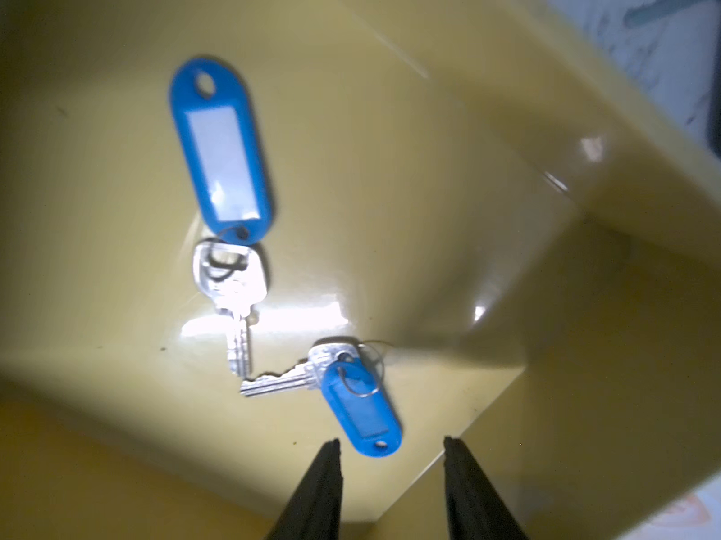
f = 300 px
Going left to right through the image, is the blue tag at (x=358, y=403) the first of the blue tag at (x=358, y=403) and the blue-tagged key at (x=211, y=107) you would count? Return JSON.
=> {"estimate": "no"}
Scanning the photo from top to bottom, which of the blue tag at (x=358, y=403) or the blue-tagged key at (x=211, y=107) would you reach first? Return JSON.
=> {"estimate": "the blue-tagged key"}
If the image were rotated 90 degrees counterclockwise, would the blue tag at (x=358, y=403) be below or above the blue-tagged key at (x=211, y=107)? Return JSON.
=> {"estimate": "above"}
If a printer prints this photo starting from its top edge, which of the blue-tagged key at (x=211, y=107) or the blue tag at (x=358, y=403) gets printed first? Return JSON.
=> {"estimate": "the blue-tagged key"}
